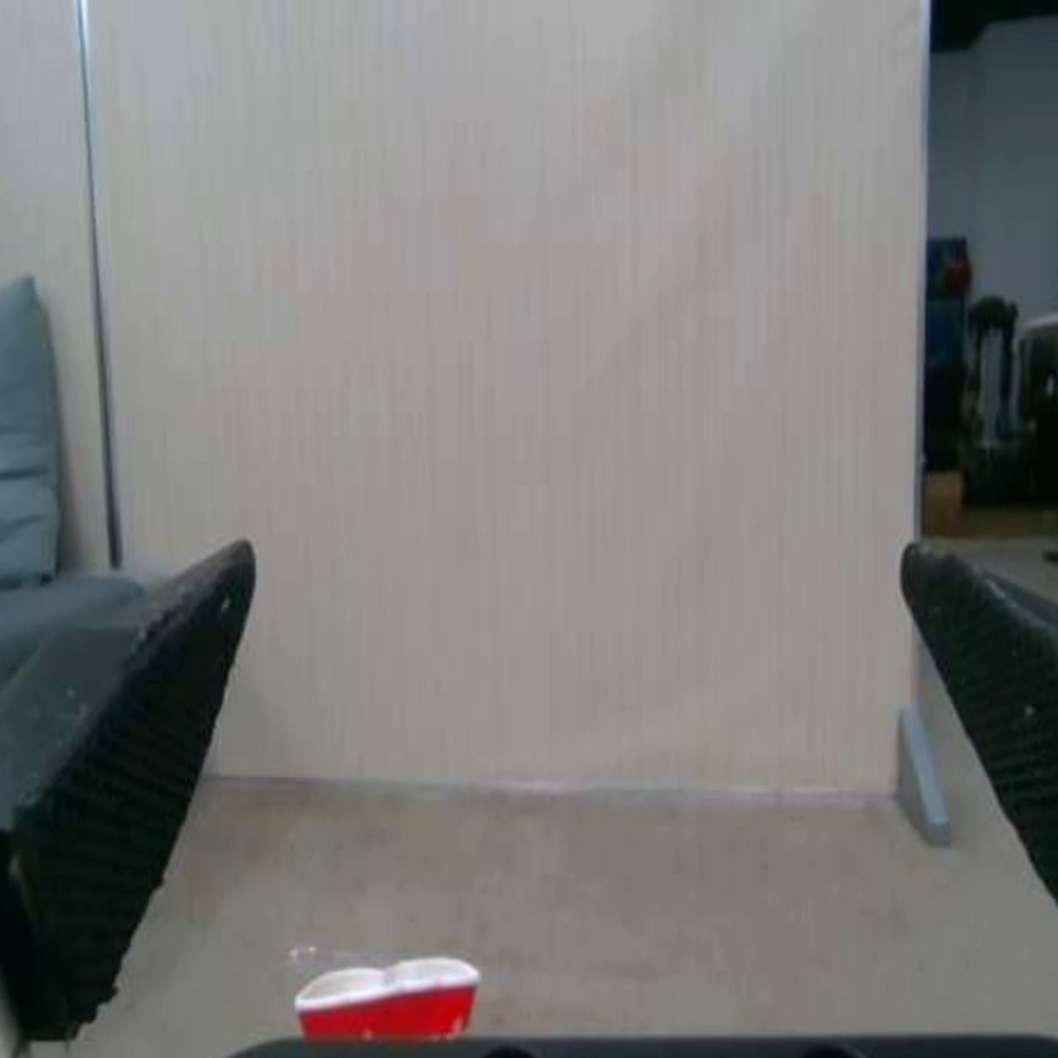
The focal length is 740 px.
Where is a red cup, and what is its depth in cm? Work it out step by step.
Pixel: (415, 999)
Edge pixels: (296, 998), (474, 998)
Apparent span = 474 − 296 = 178 px
True span ≈ 14.2 cm
Distance = focal length × true span ÷ apparent span = 740 × 14.2 ÷ 178 = 59.0 cm
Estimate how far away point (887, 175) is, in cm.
107.1
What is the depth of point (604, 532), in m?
1.190
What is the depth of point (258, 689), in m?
1.291
